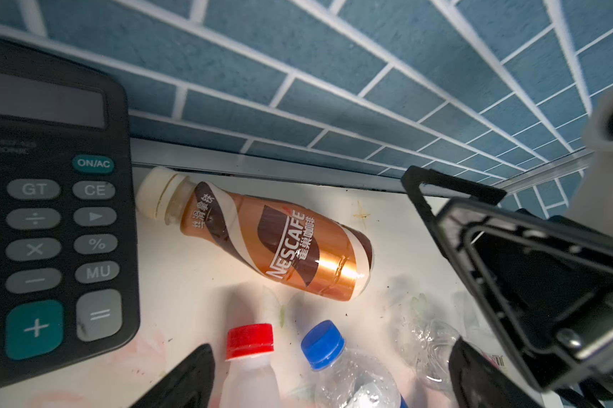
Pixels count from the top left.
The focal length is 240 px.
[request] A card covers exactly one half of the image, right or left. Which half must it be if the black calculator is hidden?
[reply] left
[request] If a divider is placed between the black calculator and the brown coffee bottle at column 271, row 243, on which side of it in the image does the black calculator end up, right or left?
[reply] left
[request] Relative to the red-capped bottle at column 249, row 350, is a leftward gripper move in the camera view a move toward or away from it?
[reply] toward
